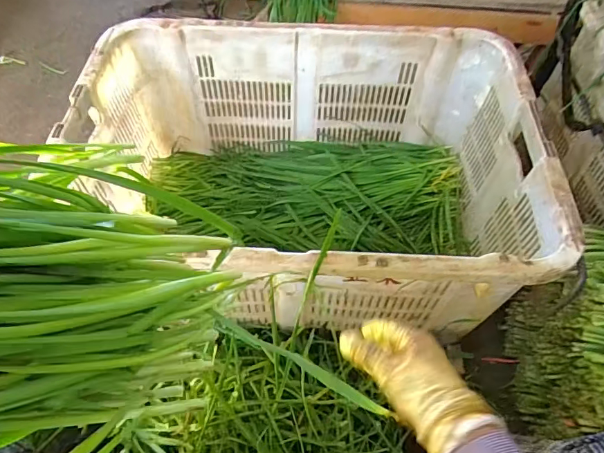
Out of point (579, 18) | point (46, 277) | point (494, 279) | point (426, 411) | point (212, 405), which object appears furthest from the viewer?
point (579, 18)

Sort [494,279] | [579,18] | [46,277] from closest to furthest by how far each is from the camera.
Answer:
[46,277] → [494,279] → [579,18]

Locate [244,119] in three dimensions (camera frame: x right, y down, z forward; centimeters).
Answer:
(-11.7, -21.7, 90.8)

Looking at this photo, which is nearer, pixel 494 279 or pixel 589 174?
pixel 494 279

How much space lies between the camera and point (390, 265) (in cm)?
49.1

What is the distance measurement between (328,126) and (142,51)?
0.373 m

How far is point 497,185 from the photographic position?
727 mm

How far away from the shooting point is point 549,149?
0.602 metres

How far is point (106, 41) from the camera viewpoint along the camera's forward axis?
2.353 ft

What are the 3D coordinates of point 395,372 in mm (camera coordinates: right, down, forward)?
(78, 122, 367)

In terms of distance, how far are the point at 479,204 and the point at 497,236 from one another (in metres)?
0.097

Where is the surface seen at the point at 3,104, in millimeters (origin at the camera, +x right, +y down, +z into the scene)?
(-801, -326, 1181)

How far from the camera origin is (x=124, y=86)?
769 millimetres

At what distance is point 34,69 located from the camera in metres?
1.273

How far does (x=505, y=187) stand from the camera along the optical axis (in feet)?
2.295

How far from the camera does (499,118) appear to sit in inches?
28.69

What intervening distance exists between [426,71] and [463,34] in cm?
7.8

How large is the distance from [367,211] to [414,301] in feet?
0.860

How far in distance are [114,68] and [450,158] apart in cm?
63.1

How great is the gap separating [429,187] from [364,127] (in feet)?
0.608

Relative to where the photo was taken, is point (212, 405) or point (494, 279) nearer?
point (494, 279)

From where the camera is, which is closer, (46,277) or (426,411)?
(46,277)

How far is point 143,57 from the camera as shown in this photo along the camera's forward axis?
78.7 centimetres
